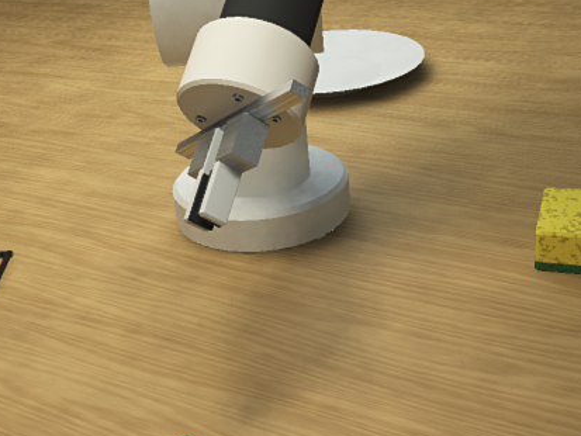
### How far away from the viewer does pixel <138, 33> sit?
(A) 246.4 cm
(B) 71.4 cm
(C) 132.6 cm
C

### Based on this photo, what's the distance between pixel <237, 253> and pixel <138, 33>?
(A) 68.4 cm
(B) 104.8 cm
A

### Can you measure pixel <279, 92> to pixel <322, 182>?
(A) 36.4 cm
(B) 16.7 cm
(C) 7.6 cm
A

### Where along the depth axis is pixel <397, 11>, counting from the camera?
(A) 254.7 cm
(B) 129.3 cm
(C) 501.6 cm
B

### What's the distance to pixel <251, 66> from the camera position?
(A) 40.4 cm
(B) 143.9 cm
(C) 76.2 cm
A

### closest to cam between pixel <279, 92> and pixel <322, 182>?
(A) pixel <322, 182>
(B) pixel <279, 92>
B

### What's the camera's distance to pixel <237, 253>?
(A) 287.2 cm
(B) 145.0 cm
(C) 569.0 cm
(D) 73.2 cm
D

